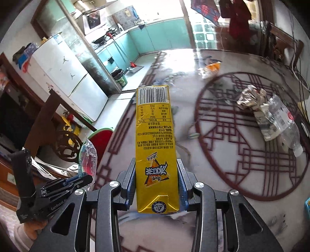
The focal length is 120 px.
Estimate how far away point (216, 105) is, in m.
0.298
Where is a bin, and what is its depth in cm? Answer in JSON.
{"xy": [99, 138], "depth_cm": 55.8}
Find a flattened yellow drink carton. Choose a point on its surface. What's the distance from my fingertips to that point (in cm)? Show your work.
Where the fingertips would meet: pixel (156, 164), depth ≈ 12.9 cm
Flattened yellow drink carton: pixel (155, 140), depth ≈ 10.6 cm
Ahead = object depth - fingertip depth = 10.6 - 12.9 = -2.3 cm
Right of the fingertips ≈ -0.1 cm
Down from the fingertips ≈ -2.9 cm
Total distance = √(ahead² + right² + down²) = √((-2.3)² + (-0.1)² + (-2.9)²) = 3.7 cm
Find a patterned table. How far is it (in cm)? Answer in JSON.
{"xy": [222, 155], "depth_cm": 23.1}
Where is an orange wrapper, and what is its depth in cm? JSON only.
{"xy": [211, 68], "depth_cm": 33.8}
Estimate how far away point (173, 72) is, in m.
0.435
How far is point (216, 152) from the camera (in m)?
0.239
